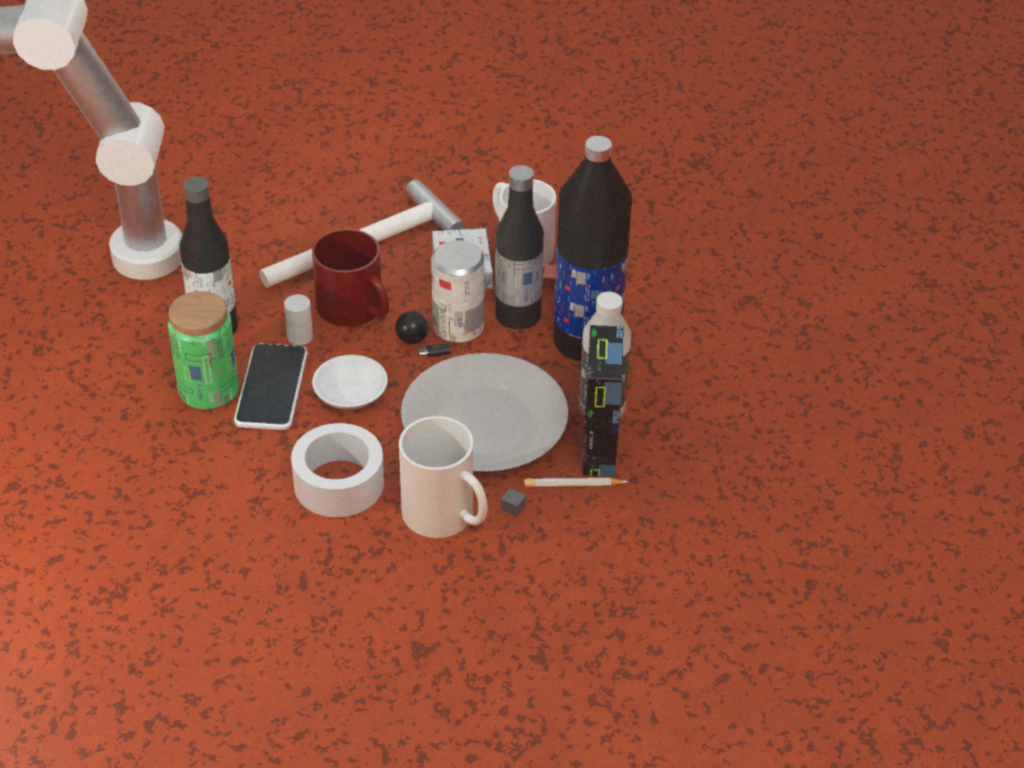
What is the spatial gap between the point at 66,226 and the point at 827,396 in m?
1.050

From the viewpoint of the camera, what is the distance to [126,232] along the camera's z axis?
243.8 centimetres

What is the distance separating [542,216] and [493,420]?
0.310 metres

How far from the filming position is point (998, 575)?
2.119m

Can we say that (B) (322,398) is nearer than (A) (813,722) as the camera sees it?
No

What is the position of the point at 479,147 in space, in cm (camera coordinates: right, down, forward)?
(-4.7, -34.0, 268.2)

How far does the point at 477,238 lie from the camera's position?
2.490 m

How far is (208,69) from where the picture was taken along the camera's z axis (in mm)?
2812

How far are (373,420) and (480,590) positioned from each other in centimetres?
29.9

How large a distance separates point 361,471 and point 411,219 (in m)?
0.497

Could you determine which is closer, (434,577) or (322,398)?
(434,577)

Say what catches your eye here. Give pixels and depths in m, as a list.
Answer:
- bottle (589, 244): 2.228 m
- phone (271, 386): 2.312 m

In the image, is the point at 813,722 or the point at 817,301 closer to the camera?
the point at 813,722

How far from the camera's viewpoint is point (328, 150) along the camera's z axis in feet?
8.768

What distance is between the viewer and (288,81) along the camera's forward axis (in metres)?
2.793

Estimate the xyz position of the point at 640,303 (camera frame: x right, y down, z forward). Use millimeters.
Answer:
(169, -106, 2445)

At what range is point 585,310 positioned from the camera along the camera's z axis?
230.2 centimetres

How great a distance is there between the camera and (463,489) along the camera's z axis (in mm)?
2111
